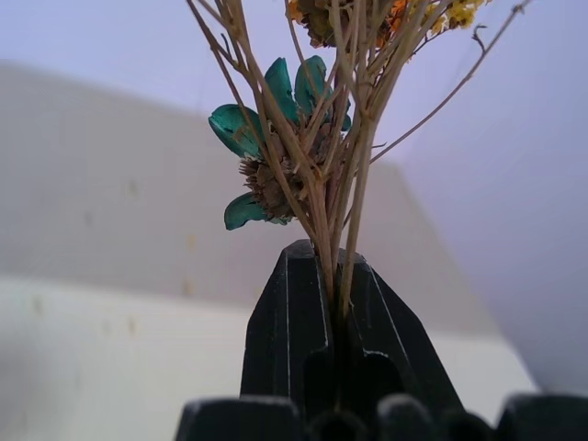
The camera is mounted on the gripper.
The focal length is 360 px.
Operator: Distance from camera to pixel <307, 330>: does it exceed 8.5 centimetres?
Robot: no
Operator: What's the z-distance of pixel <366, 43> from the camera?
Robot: 7.9 centimetres
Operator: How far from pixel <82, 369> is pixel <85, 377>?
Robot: 0.7 centimetres
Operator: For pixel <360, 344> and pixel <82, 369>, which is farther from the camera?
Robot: pixel <82, 369>
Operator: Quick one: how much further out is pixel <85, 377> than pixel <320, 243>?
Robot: 17.7 centimetres
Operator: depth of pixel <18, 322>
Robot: 27.2 centimetres
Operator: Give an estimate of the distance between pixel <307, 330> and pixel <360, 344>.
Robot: 1.0 centimetres
